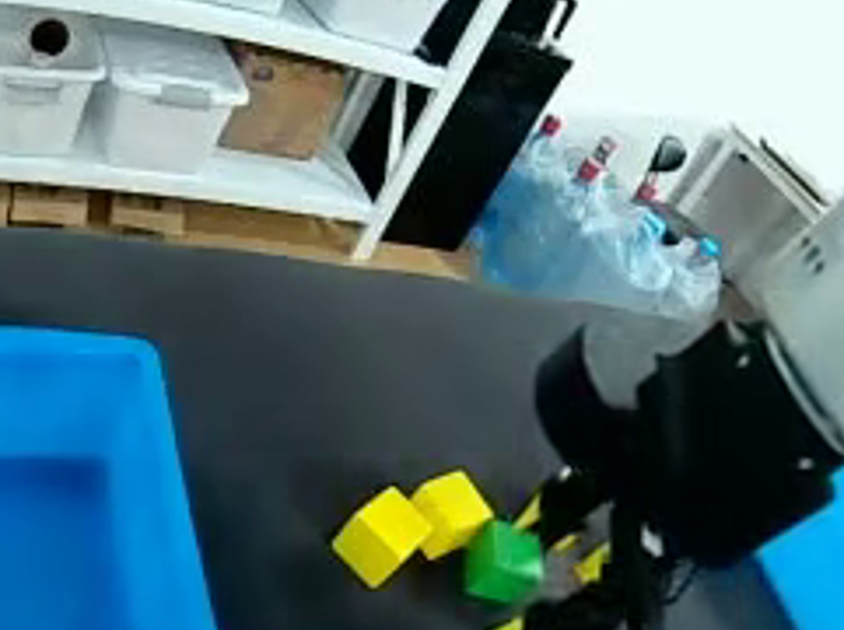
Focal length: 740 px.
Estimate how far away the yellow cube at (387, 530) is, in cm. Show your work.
Real span ≈ 4.1 cm
Endpoints: (351, 567), (412, 506)
Span in the image = √((412 − 351)² + (567 − 506)²) = 86 px
Depth = focal length × real span / span in the image = 740 × 4.1 / 86 = 35.3 cm
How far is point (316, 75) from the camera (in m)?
1.600
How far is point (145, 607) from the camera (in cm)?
25.8
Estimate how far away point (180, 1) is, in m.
1.221
